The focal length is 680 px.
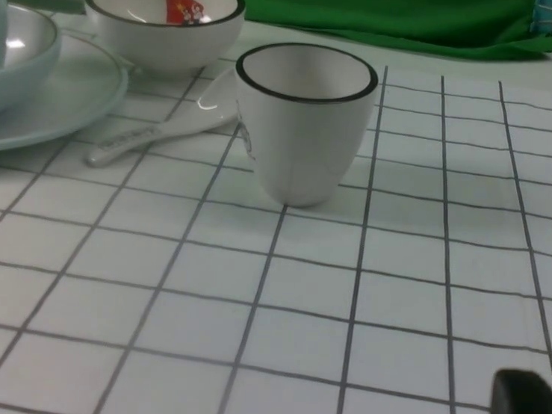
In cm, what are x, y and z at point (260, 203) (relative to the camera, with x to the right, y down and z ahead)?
(-0.9, -0.2, 40.5)

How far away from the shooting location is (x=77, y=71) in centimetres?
49.6

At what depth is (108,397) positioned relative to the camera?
0.285 m

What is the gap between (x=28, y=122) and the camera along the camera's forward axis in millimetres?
439

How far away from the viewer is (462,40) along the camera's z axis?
0.623 m

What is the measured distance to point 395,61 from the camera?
0.598m

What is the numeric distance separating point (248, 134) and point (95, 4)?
19.7 cm

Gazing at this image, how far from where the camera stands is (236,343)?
0.312m

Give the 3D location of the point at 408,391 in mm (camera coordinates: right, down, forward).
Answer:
(59, 82, 293)

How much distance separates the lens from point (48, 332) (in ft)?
1.029

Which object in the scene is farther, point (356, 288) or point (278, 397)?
point (356, 288)

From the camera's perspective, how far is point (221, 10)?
0.543 meters

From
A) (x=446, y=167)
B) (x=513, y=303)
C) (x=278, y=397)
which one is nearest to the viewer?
(x=278, y=397)

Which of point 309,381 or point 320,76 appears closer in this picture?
point 309,381

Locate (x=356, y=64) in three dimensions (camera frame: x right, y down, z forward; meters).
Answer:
(0.046, -0.082, 0.390)

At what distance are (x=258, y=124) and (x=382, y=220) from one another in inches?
3.75

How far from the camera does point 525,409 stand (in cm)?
9.1

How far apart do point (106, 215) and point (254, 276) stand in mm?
94

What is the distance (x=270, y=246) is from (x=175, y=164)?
0.324ft

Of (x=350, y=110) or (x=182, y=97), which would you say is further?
(x=182, y=97)

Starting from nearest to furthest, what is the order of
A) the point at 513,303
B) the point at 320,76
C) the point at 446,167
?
1. the point at 513,303
2. the point at 320,76
3. the point at 446,167

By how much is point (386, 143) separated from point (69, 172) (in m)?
0.209

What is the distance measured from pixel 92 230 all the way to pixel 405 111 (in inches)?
10.15
